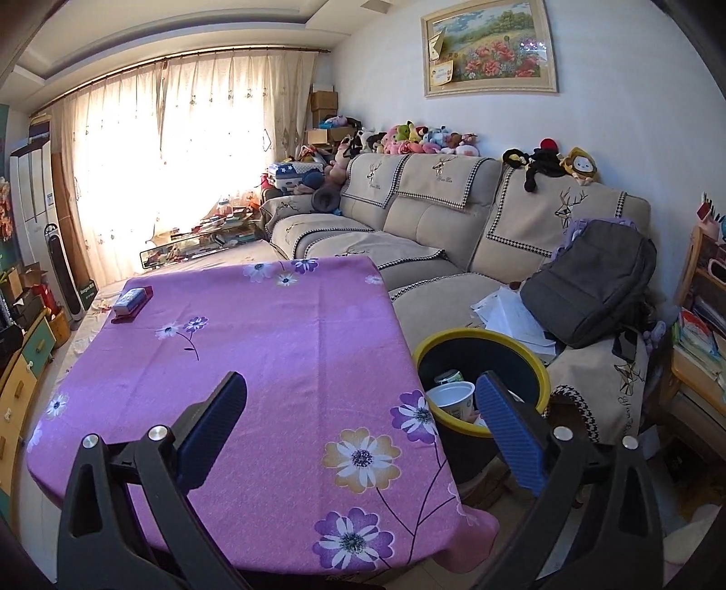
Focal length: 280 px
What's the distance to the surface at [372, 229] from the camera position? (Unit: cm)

The camera is 189.5 cm from the surface at [372, 229].

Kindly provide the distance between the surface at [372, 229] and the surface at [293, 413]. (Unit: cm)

Close to 172.6 cm.

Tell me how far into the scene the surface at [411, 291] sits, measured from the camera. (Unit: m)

Around 1.014 m.

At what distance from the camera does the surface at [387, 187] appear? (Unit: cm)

181.2 cm, roughly.

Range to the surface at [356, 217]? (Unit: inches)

About 81.6 in.

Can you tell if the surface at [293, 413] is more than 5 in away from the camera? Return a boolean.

true

